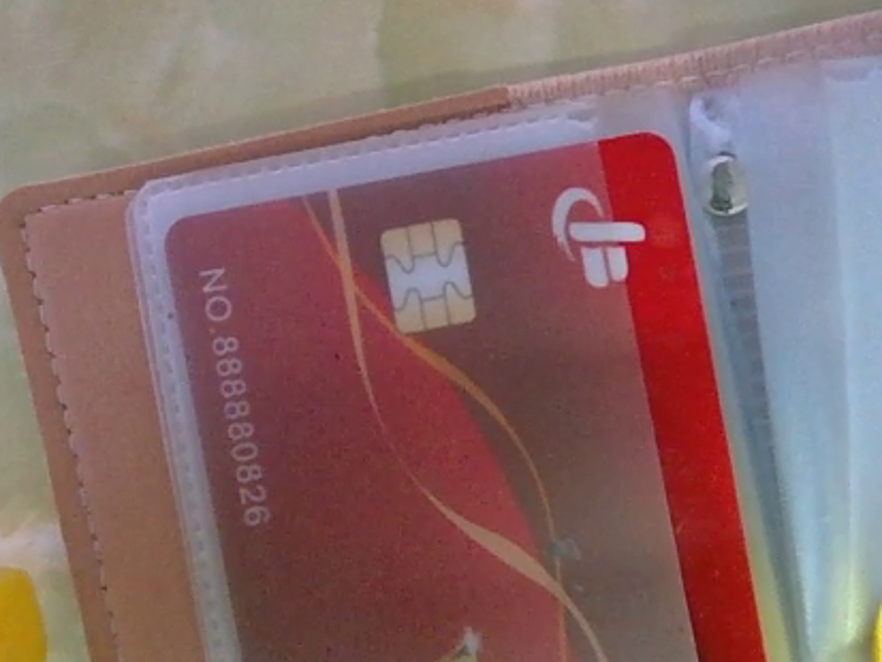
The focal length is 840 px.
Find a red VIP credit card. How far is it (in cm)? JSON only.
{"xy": [443, 419], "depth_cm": 8.7}
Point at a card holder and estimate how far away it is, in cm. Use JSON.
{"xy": [58, 231], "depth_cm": 9.2}
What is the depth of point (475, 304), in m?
0.09
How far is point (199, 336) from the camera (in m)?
0.09
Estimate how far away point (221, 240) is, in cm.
8.8
